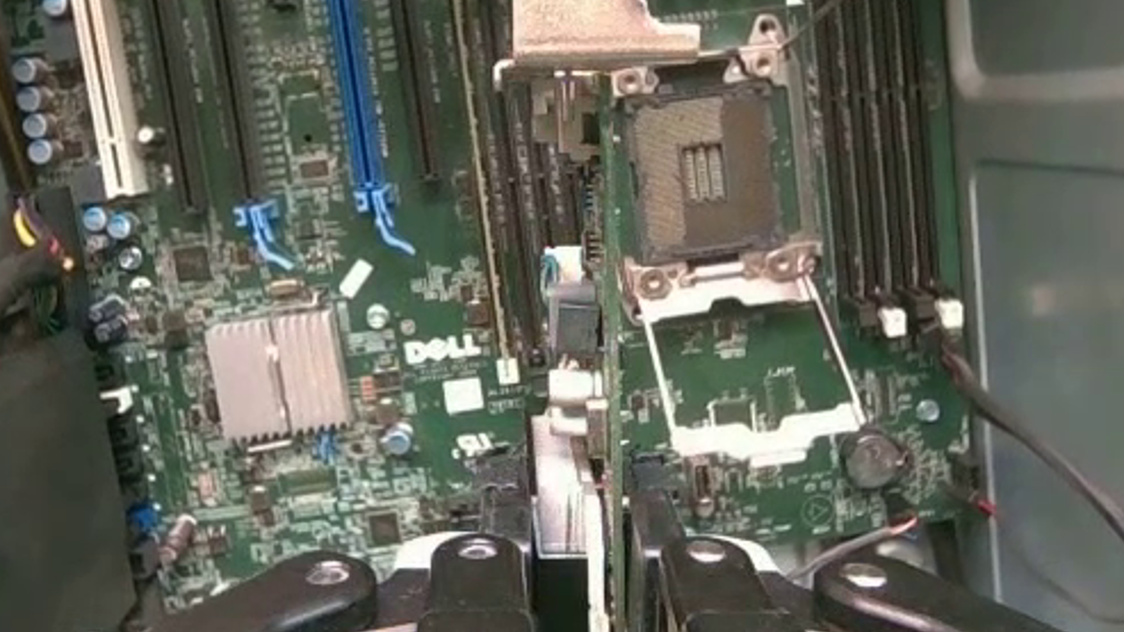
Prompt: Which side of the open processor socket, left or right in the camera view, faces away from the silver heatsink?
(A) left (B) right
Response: B

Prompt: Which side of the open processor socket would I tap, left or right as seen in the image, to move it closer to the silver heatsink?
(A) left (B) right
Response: B

